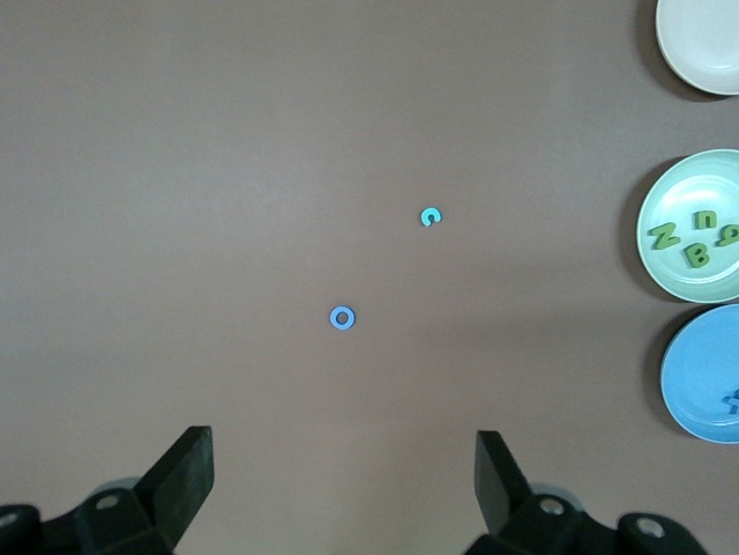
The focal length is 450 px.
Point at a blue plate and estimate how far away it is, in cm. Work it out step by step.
Position in the image: (701, 357)
Endpoints: (700, 316), (700, 437)
Span in pixels = 437 - 316 = 121 px
True span ≈ 17.4 cm
Distance from the camera = focal length · true span / span in pixels = 450 · 17.4 / 121 = 64.7 cm
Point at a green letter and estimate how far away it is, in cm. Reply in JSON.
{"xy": [663, 234], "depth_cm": 59.4}
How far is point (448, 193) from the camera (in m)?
0.60
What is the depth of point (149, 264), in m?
0.62
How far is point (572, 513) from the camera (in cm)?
10.3
